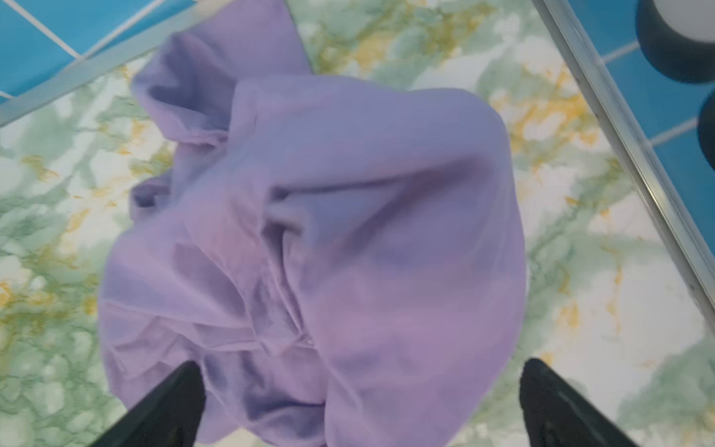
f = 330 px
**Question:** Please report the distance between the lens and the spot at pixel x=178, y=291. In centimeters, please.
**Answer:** Around 19.5 centimeters

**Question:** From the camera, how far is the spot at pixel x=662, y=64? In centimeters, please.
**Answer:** Around 22.3 centimeters

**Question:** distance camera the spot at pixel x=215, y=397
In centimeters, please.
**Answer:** Around 22.6 centimeters

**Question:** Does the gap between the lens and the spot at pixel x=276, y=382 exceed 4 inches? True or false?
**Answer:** True

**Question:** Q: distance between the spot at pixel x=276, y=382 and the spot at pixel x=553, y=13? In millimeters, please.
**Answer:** Around 348 millimeters

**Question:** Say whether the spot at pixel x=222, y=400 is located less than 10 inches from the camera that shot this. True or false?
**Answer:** True

